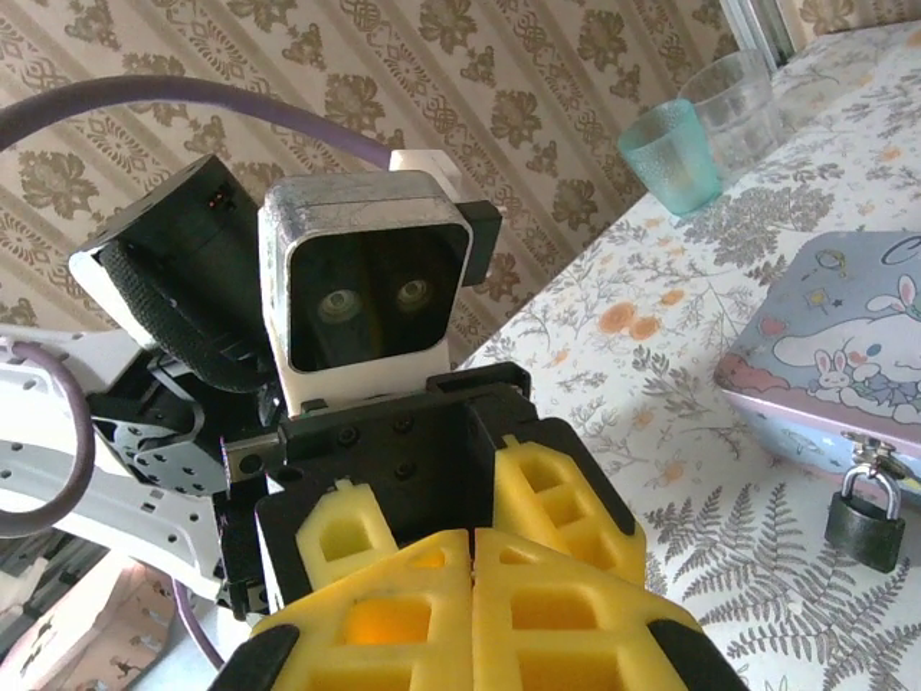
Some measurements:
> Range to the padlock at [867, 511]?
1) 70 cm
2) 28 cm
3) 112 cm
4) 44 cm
2) 28 cm
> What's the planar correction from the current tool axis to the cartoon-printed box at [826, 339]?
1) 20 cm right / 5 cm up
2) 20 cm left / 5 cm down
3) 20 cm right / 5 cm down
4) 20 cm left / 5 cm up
3) 20 cm right / 5 cm down
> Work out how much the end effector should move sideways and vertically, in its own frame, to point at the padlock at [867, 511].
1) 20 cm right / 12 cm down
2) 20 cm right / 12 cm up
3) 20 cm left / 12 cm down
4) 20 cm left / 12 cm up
1) 20 cm right / 12 cm down
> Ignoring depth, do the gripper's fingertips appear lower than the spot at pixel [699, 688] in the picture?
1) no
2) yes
1) no
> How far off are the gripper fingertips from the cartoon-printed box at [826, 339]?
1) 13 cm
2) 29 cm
2) 29 cm
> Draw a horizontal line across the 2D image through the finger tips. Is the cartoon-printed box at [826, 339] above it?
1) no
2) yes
2) yes
